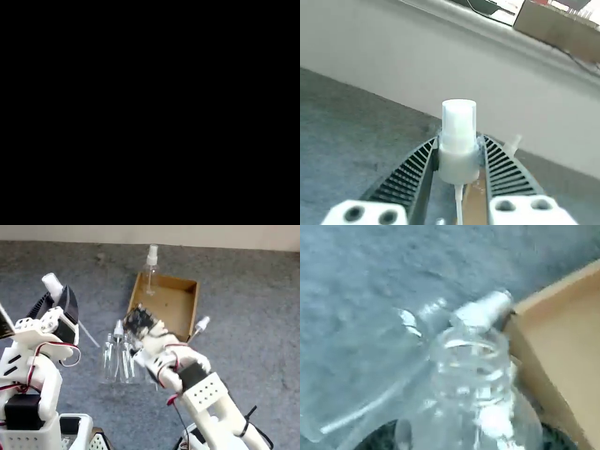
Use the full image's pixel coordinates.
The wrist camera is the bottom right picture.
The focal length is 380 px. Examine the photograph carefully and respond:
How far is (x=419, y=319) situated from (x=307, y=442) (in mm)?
102

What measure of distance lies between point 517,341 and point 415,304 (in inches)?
3.04

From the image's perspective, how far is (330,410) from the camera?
0.233m

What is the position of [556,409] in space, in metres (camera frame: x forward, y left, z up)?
(0.227, -0.065, -0.044)

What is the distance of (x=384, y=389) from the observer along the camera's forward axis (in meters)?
0.241

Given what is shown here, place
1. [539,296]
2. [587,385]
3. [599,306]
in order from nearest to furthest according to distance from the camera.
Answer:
[539,296] < [587,385] < [599,306]

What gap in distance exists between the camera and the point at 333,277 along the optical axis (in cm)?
26.5

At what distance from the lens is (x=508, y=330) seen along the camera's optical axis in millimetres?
237

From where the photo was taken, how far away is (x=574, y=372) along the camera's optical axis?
257 millimetres

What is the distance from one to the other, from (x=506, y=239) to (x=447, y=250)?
0.152 ft

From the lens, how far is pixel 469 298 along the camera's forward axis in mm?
271

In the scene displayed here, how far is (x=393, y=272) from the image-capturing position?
0.272 metres

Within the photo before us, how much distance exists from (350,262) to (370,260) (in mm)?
14

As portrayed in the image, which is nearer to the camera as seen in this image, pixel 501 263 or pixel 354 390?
pixel 354 390

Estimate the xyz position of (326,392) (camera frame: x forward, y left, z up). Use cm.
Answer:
(23.6, 7.5, -3.4)

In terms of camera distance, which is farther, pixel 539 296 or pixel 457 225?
pixel 457 225

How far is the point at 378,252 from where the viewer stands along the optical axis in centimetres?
27.6
